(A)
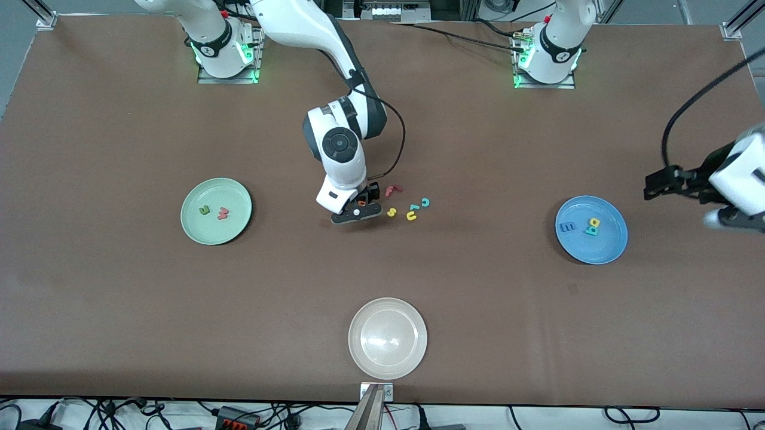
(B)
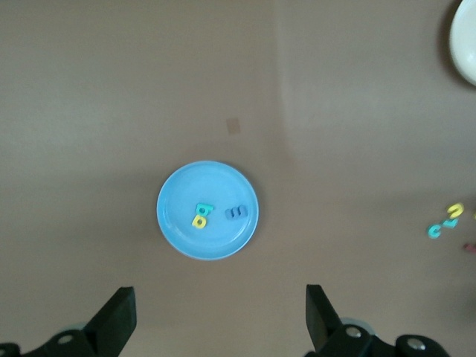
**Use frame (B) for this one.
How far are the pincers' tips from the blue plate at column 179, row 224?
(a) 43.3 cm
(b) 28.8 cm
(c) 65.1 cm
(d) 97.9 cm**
(a) 43.3 cm

